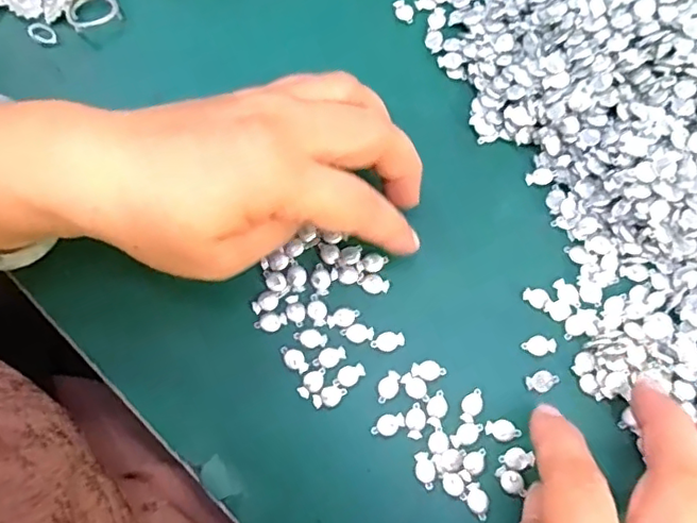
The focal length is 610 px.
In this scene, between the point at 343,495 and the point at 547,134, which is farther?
the point at 547,134

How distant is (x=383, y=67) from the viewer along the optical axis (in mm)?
308

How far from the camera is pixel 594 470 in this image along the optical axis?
200 mm

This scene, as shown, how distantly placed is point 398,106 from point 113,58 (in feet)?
0.482

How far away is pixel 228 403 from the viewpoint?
0.262m

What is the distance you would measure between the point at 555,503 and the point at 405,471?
0.071m

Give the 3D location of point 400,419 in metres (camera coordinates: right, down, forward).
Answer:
(0.022, 0.066, 0.256)

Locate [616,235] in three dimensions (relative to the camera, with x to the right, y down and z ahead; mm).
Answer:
(119, -12, 268)

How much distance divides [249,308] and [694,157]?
0.200m

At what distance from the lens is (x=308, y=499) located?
0.252 m

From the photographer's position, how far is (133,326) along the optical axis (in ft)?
0.906

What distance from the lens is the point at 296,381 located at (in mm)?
263

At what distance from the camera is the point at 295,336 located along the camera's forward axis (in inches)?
10.53

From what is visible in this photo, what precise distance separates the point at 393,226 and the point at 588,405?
0.364 feet

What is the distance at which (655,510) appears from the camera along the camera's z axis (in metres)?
0.190

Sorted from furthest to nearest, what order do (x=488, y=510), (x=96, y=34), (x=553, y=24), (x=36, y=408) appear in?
1. (x=96, y=34)
2. (x=553, y=24)
3. (x=488, y=510)
4. (x=36, y=408)

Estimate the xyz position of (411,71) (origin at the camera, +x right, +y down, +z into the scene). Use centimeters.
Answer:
(3.1, -9.4, 30.2)

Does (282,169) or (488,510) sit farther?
(488,510)

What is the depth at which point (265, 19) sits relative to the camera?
323mm

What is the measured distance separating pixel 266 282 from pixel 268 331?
0.022 m

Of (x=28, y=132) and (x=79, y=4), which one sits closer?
(x=28, y=132)

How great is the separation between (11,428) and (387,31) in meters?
0.241

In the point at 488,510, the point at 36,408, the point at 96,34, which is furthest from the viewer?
the point at 96,34
